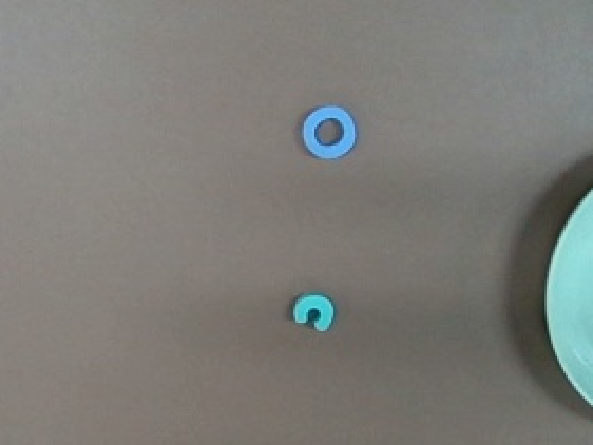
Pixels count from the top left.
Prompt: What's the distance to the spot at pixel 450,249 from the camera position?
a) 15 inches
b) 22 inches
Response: b

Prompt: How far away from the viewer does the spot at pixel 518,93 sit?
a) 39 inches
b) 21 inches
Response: b

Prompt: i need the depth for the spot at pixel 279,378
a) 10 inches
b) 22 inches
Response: b

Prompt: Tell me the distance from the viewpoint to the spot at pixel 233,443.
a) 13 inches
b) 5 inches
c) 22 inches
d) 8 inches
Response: c

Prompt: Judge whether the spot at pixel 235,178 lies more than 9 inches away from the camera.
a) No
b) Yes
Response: b

